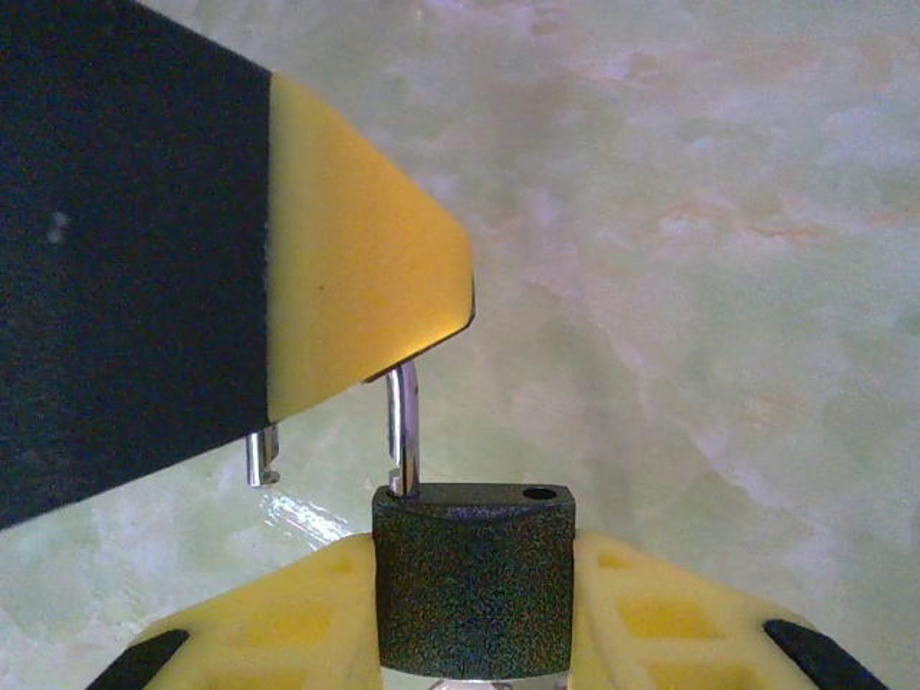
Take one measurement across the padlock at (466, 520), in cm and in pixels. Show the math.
Physical size ≈ 2.9 cm
Opposite edges: (373, 520), (574, 520)
Size in pixels = 574 − 373 = 201 px
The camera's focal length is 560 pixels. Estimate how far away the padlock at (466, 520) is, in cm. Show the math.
Depth = focal length × physical size ÷ size in pixels = 560 × 2.9 ÷ 201 = 8.1 cm
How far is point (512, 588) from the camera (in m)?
0.078
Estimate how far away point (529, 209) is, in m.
0.144
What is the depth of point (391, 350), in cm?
7.3
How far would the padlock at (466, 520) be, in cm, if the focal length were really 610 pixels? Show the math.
Depth = focal length × physical size ÷ size in pixels = 610 × 2.9 ÷ 201 = 8.8 cm
